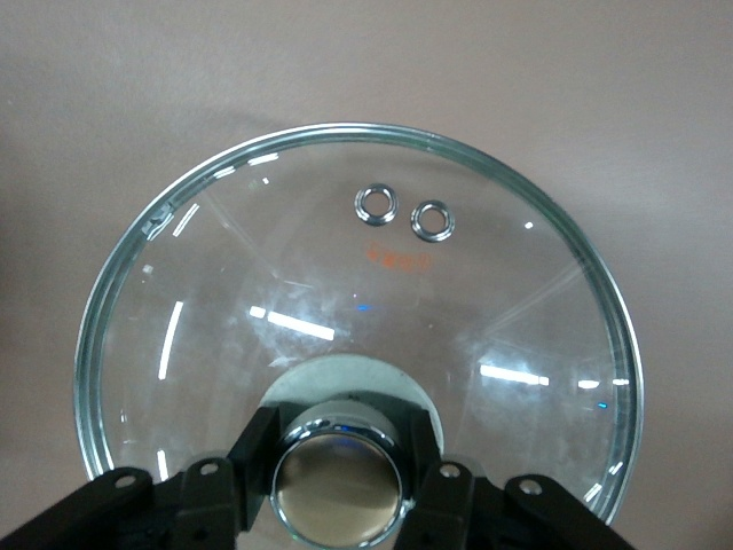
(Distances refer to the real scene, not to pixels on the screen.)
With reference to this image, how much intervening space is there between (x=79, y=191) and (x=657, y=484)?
1.537 ft

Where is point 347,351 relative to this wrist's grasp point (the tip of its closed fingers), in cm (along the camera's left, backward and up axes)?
(0.3, -9.2, 2.1)

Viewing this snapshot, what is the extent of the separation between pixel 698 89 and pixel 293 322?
0.28 metres

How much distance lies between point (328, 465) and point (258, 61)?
231 millimetres

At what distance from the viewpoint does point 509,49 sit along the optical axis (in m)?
0.26

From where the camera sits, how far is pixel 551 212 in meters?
0.20

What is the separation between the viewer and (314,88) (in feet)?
0.87

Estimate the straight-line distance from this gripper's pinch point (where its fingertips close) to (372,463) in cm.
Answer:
3.7

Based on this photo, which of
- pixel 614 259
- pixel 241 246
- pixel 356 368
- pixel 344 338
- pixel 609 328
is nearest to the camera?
pixel 356 368

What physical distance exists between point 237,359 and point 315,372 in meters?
0.10

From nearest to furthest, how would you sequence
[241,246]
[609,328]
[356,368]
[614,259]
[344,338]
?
[356,368]
[609,328]
[241,246]
[344,338]
[614,259]

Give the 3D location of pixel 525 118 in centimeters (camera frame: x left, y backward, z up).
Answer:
(-9.6, -27.3, 10.0)

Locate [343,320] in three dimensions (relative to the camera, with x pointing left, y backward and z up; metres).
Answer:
(0.016, -0.260, -0.024)

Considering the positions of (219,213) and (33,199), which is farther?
(33,199)

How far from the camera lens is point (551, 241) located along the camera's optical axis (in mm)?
206

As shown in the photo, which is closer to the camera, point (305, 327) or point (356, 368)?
point (356, 368)

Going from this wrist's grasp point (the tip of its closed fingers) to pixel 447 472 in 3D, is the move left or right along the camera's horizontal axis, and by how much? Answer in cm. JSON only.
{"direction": "right", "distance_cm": 3.0}

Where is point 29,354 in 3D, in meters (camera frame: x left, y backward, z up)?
(0.235, -0.303, -0.051)

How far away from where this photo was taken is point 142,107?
0.27m

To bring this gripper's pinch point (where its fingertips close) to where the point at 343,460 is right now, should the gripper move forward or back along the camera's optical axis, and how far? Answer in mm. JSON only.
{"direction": "back", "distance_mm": 35}

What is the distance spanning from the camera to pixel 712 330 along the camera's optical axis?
1.033ft

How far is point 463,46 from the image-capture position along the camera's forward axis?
262 mm

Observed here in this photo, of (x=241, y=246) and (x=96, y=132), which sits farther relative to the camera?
(x=96, y=132)

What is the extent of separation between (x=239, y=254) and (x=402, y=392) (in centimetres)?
12.3

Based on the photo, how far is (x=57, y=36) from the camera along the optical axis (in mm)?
253

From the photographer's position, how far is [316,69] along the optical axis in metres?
0.26

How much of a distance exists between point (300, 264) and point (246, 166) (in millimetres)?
71
